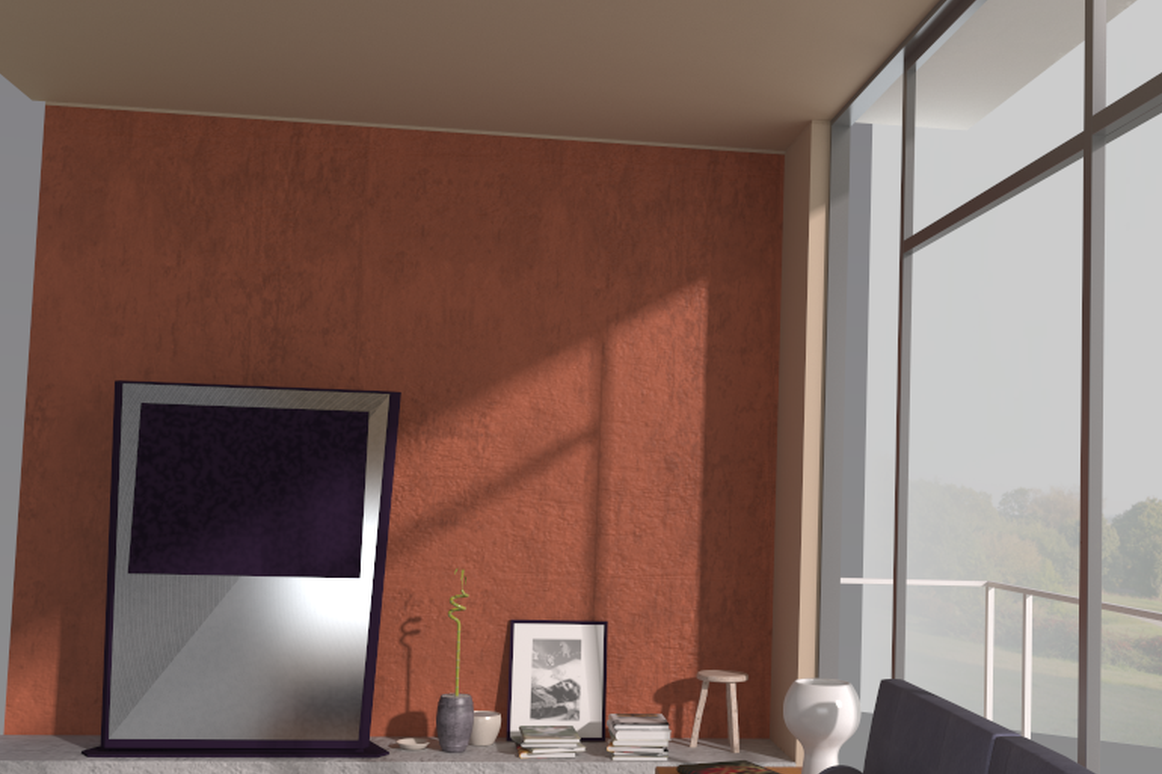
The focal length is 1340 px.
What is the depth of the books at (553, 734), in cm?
598.1
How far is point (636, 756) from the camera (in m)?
5.996
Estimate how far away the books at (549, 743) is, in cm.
597.4
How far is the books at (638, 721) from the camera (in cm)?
602.0
